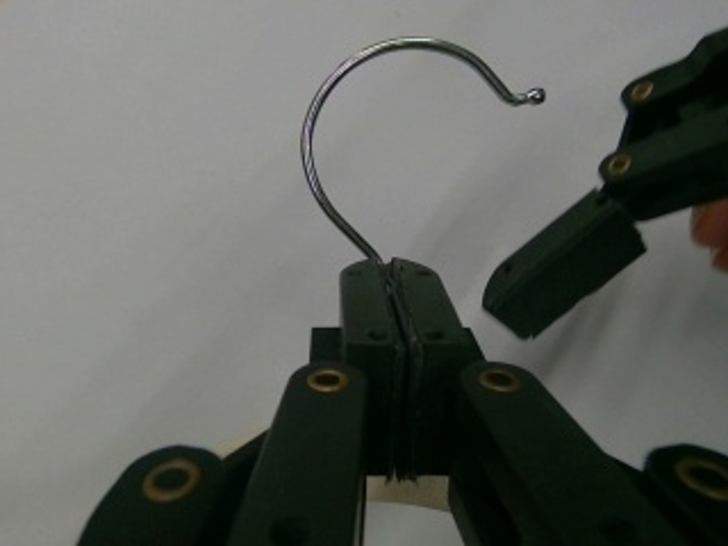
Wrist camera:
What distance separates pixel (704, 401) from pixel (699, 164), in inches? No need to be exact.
That's roughly 4 in.
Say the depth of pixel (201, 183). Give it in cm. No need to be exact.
Estimated at 22 cm.
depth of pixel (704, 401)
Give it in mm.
167 mm from the camera.
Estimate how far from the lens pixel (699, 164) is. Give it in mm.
Pixel (699, 164) sits about 111 mm away.
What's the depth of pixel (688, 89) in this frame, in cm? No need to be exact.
Approximately 12 cm.
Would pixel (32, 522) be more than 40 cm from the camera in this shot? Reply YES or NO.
NO
